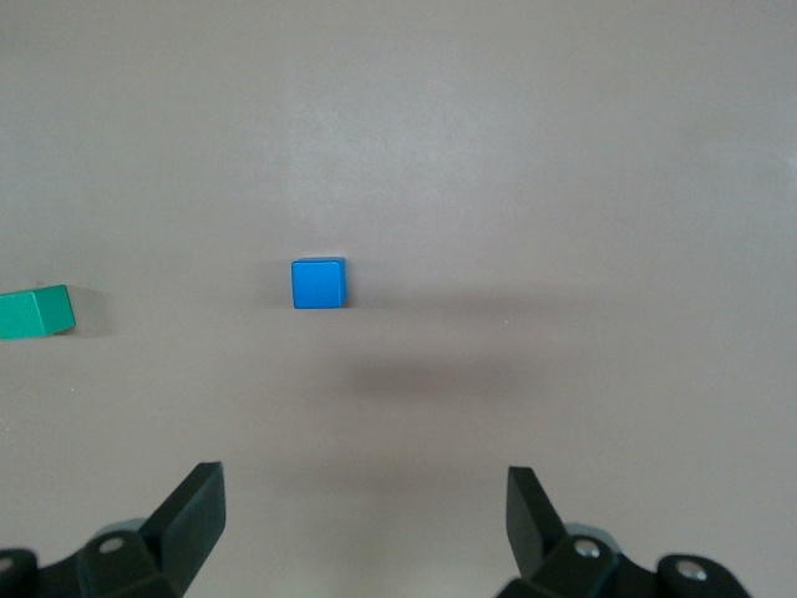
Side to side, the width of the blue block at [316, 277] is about 2.1 inches.
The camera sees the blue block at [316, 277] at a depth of 19.5 inches.
